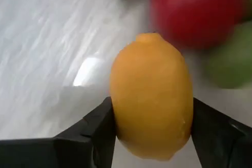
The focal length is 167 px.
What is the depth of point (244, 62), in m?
0.133
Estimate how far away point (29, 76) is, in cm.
14.5
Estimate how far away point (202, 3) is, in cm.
10.4
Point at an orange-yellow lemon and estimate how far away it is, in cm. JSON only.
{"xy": [151, 96], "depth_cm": 8.3}
